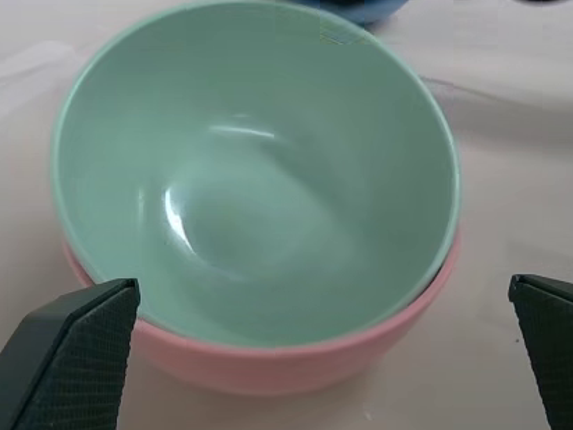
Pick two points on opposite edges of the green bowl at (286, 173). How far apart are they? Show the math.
True span: about 12.6 cm
Endpoints: (52, 173), (458, 173)
Apparent span = 458 - 52 = 406 px
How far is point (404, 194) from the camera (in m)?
0.20
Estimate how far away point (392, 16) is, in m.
0.45
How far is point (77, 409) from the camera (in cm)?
7.3
